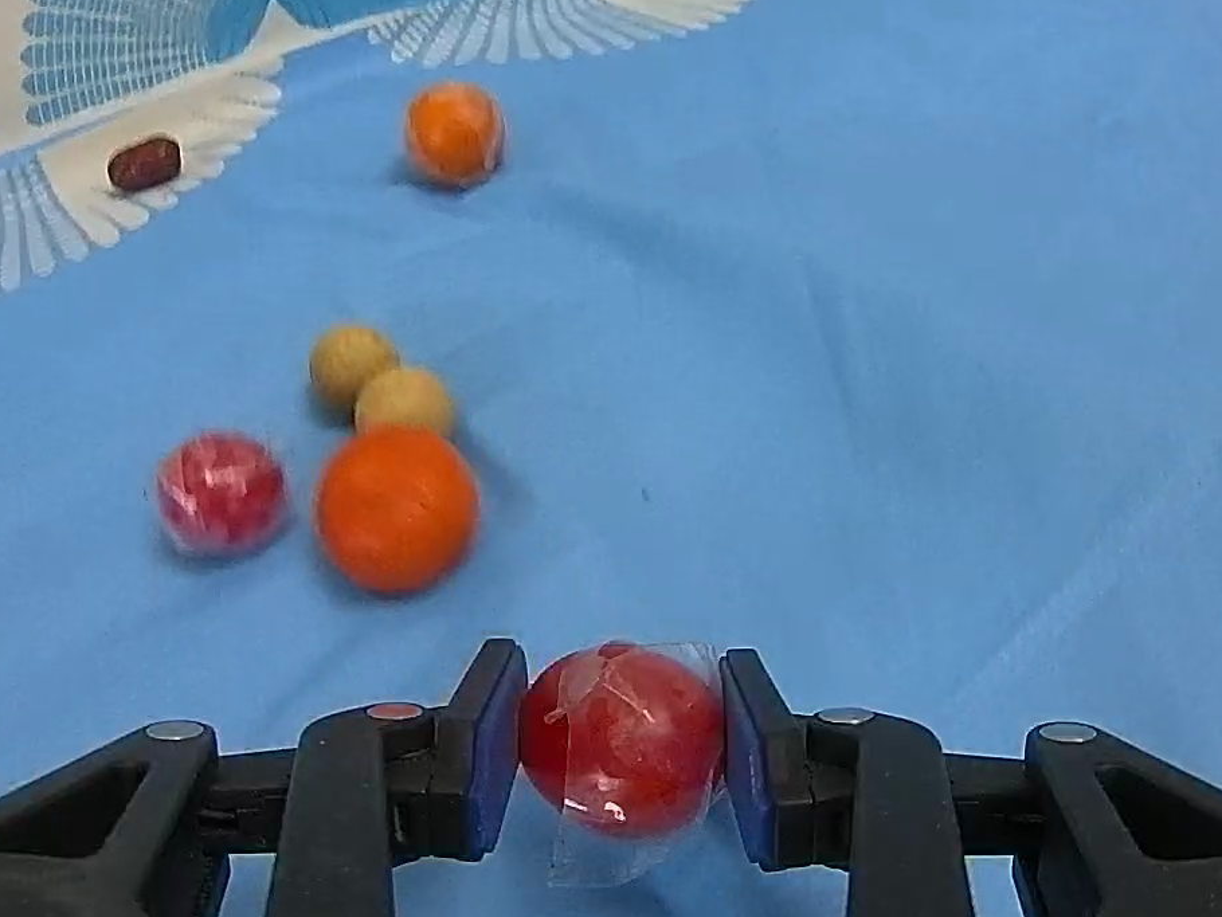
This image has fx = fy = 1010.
Question: Measured side to side, is the orange at [396, 488] larger than 80 mm? (yes/no)
Answer: No.

Question: i need the depth for the blue cloth at [993, 330]
I need it in mm. No need to be exact.
Answer: About 269 mm from the camera.

